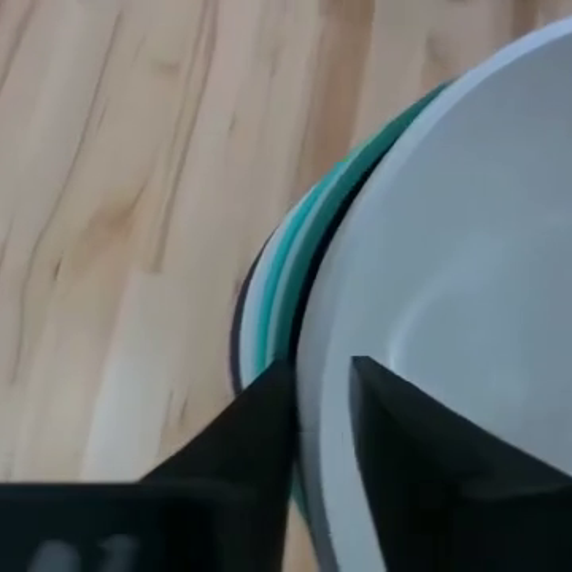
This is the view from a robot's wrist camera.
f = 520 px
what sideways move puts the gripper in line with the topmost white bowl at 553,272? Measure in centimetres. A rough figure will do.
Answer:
7 cm to the right
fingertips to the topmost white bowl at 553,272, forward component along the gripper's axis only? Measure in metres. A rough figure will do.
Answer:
0.04 m
